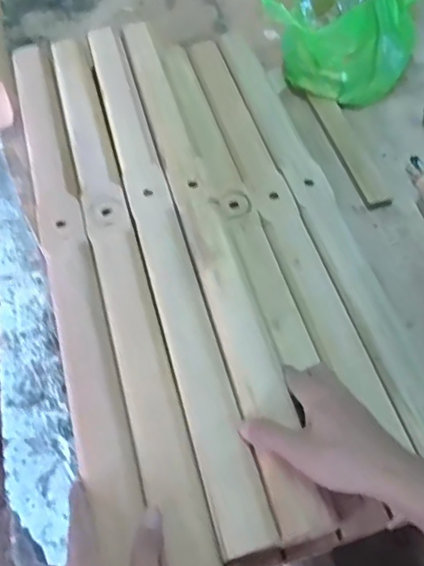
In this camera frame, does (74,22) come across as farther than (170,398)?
Yes

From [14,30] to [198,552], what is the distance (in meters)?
0.840

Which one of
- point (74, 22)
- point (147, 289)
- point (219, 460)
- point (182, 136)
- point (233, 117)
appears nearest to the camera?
point (219, 460)

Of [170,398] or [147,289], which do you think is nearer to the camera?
[170,398]

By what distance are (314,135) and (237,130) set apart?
108 mm

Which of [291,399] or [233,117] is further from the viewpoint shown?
[233,117]

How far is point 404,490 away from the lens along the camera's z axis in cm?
40.1

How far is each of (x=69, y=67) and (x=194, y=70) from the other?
16.8 centimetres

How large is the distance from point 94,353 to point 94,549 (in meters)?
0.162

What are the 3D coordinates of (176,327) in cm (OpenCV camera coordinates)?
(-3.2, 4.0, 53.4)

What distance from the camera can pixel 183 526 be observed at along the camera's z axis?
44.2cm

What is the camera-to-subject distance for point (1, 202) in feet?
2.442

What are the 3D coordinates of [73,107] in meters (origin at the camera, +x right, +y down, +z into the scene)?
(-0.167, -0.211, 0.698)

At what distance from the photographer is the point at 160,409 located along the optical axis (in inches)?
19.50

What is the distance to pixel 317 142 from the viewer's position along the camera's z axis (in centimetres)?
75.2

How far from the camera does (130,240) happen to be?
588 mm

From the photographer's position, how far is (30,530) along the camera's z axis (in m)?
0.534

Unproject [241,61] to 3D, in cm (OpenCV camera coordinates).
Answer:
(4.2, -30.9, 79.8)

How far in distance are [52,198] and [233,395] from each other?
11.46 inches

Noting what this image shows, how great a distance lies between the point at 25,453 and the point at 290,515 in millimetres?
271

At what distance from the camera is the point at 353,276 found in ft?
1.967

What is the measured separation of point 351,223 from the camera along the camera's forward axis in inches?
27.02

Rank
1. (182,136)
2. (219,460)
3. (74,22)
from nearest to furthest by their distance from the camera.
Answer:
(219,460), (182,136), (74,22)
